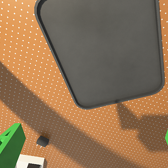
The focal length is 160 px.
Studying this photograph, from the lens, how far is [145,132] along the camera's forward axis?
42.3cm

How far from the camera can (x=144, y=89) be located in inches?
13.68

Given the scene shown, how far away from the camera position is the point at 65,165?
1.699 feet

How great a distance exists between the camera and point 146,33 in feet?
0.933

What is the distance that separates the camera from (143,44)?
0.296 m

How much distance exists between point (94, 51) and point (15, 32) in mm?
155

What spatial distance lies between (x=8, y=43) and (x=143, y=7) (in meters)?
0.261

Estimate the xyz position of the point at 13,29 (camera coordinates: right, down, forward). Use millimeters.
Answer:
(-131, -102, 297)

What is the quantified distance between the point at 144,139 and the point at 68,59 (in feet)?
1.034

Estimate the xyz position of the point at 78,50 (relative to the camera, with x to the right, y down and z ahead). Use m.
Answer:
(-0.011, -0.066, 0.309)

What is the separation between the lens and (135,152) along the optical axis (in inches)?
18.44

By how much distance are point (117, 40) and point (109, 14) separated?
0.049 meters

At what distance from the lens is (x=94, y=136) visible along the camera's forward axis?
44.0 centimetres

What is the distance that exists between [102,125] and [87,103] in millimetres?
88

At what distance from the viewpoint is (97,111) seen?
0.392 m

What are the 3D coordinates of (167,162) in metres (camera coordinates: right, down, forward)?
(0.267, 0.253, 0.489)

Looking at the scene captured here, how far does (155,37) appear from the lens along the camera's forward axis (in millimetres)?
287

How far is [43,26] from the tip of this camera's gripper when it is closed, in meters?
0.235

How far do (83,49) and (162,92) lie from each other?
0.207m
